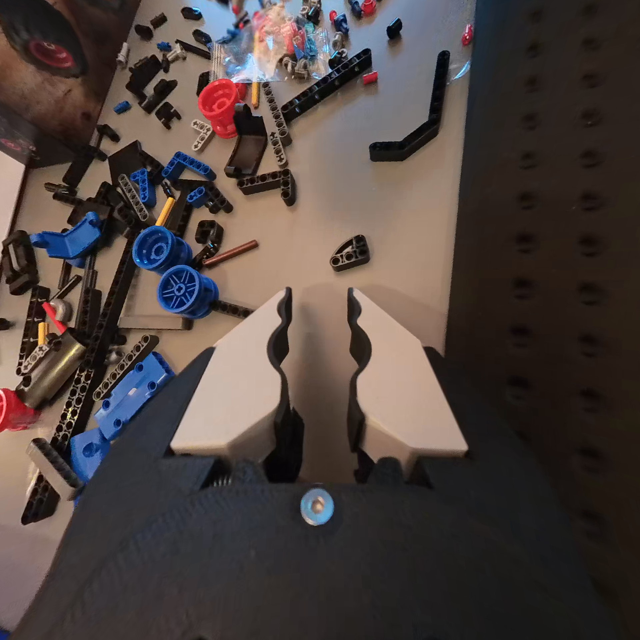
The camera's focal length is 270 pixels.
Based on this photo, what's the distance between the spot at pixel 143,54 and the spot at pixel 626,93, in cm?

Somewhere around 36.7cm.

Estimate the distance from the camera to the spot at pixel 143,54. [cm]

I'd estimate 25.5cm.

How far is the spot at pixel 295,374 from where the picture was taken, in cm?

15.6cm from the camera.

distance from camera to the spot at pixel 30,128, in cm?

21.4cm, roughly.

Estimate the true distance between the spot at pixel 330,139 and the spot at pixel 431,449. [cm]

Roughly 19.7cm in a straight line.

How far does the spot at pixel 330,139 lie from the point of view of this shot, in cm?

Somewhere near 18.4cm.

In this picture, how far from the camera is the spot at pixel 7,341, in cm?

Close to 22.0cm.

